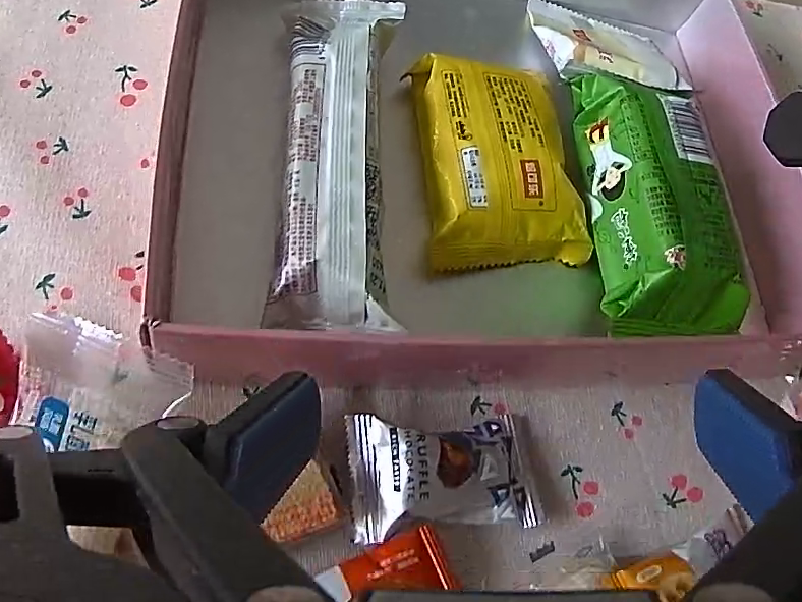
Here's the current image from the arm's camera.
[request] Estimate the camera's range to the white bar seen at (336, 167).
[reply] The camera is 22.6 cm from the white bar seen at (336, 167).
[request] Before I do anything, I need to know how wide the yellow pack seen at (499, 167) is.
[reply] Somewhere near 5.1 cm.
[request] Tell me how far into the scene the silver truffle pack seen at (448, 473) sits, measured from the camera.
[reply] I'd say 20.7 cm.
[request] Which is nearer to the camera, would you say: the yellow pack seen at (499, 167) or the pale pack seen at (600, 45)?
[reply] The closer one is the yellow pack.
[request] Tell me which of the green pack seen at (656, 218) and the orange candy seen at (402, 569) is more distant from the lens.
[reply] The green pack lies farther out.
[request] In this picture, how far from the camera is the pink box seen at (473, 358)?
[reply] Around 21.0 cm.
